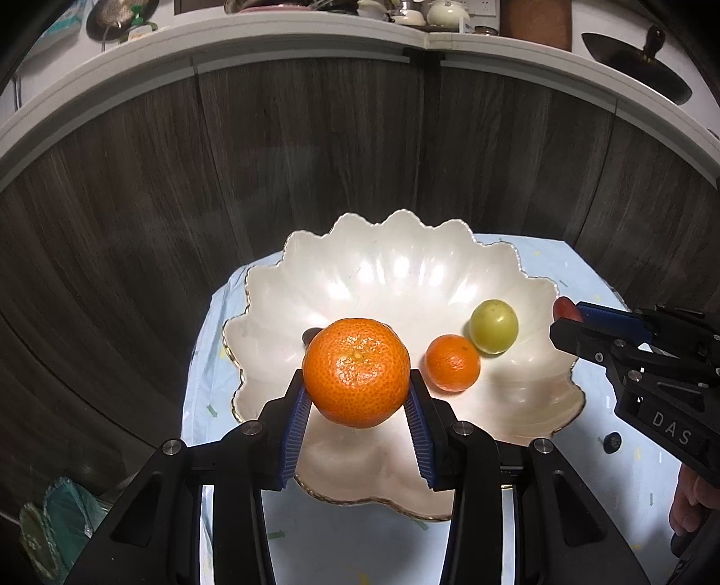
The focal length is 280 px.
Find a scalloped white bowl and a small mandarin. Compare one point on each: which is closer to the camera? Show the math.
Scalloped white bowl: at (405, 270), depth ~ 29.5 cm
Small mandarin: at (453, 362), depth ~ 19.3 cm
Compare the depths: 19.3 < 29.5
Closer to the camera: small mandarin
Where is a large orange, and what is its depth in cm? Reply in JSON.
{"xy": [357, 371], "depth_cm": 9.5}
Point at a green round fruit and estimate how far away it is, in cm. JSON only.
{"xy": [494, 326], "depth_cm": 21.3}
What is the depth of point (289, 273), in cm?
24.9
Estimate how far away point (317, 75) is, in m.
0.300
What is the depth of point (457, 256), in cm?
28.3
